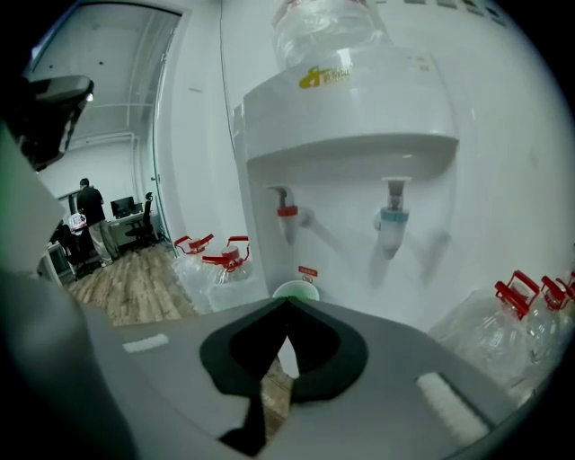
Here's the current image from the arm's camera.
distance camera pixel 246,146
6.7 inches
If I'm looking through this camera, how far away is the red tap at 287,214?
6.0 inches
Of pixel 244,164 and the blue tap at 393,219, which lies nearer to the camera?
the blue tap at 393,219
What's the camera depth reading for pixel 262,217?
8.6 inches
